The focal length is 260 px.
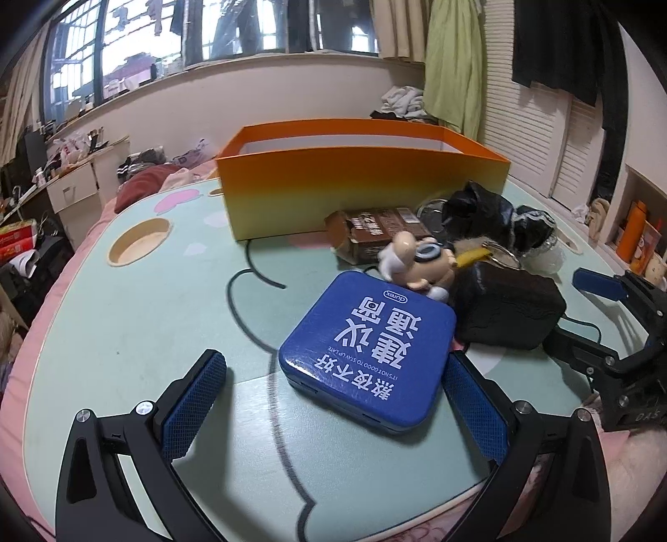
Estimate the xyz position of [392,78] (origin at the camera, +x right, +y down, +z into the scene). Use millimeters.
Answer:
(356, -1199, 1150)

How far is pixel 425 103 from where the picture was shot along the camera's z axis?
3.376 feet

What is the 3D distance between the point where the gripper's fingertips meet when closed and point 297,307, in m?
0.028

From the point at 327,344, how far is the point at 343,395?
0.022 metres

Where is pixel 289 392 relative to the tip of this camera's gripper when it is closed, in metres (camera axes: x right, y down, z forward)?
(-0.018, 0.014, -0.027)

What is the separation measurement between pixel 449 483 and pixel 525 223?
15.7cm

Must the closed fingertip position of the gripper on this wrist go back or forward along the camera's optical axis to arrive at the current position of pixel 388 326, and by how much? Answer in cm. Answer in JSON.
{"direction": "back", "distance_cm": 2.8}

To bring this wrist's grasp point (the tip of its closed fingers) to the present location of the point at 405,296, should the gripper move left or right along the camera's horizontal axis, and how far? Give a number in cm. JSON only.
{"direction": "right", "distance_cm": 3.4}

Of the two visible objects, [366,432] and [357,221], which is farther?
[357,221]

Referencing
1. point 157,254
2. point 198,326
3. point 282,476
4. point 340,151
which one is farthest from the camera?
point 157,254

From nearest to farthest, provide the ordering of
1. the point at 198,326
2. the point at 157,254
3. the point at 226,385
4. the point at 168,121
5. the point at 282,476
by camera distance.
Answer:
the point at 282,476, the point at 226,385, the point at 198,326, the point at 157,254, the point at 168,121

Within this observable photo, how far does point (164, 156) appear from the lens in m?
1.095

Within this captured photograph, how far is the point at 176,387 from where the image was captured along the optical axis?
74 mm

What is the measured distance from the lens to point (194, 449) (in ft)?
0.257

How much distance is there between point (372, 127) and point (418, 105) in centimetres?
126.2

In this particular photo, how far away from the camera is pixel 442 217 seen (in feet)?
0.536

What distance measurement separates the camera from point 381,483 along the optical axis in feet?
0.239

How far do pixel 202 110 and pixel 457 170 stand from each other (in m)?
1.448

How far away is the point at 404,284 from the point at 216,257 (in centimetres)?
13.2

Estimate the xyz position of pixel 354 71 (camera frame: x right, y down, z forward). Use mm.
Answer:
(122, -1178, 1097)

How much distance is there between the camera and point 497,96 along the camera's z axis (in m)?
0.759

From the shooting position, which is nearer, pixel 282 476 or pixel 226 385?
pixel 282 476

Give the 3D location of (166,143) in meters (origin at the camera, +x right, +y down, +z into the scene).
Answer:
(-0.942, -0.770, 1.075)

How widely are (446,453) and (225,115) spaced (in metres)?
1.538

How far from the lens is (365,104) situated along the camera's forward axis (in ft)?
4.065

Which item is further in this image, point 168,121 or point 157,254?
point 168,121

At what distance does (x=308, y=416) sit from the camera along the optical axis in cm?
9.5
